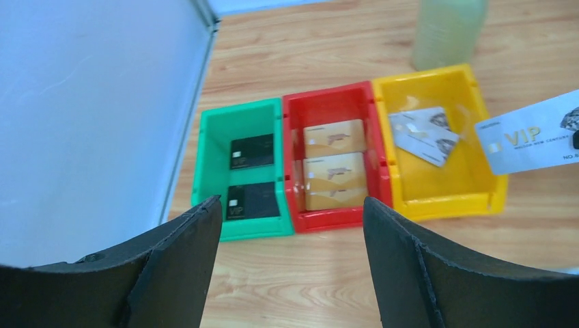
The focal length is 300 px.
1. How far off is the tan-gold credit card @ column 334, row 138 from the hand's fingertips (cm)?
Distance is 30.2 cm.
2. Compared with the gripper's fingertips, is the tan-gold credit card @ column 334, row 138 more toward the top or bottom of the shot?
The tan-gold credit card @ column 334, row 138 is nearer the top of the shot than the gripper's fingertips.
